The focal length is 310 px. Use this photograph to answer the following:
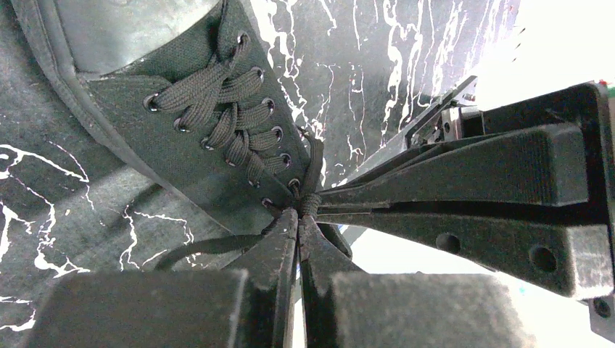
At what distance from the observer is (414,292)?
3.2 centimetres

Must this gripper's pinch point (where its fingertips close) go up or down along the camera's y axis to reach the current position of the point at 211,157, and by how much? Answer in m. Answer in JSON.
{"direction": "up", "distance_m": 0.028}

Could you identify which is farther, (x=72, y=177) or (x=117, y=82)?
(x=72, y=177)

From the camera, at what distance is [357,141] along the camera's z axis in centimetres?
32.6

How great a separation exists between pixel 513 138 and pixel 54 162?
0.186 m

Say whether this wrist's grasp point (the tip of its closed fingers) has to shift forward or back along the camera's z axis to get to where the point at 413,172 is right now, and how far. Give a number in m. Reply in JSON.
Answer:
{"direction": "back", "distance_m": 0.021}

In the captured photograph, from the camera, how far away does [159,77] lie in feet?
0.398

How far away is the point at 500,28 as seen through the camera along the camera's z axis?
1.633ft

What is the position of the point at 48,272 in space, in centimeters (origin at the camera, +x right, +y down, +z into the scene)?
(-13.2, 5.0, 16.1)

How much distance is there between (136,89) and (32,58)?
0.046 metres

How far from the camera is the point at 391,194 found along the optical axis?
135mm

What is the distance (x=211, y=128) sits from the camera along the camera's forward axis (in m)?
0.148

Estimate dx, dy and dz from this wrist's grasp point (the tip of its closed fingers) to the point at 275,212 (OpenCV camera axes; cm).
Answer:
(-1.3, 0.3, 3.7)

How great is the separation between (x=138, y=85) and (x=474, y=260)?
14.3 cm

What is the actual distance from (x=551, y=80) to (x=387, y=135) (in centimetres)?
44.7

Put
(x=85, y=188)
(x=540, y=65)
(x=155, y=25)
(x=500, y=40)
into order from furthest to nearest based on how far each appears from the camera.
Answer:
(x=540, y=65)
(x=500, y=40)
(x=85, y=188)
(x=155, y=25)

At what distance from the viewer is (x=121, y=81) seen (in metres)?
0.116

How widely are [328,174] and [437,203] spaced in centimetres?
18.8

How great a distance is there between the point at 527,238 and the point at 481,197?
0.73 inches

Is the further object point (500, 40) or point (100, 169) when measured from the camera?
point (500, 40)

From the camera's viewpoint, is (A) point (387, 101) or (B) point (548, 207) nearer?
(B) point (548, 207)

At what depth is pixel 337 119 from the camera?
0.938 ft

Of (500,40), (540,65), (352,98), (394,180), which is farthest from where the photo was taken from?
(540,65)

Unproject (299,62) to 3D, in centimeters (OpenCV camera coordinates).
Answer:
(-0.2, -8.2, 22.5)

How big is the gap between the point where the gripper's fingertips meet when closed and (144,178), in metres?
0.094

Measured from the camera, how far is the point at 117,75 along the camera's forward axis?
115 millimetres

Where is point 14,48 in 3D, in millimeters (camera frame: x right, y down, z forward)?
(-111, -50, 119)
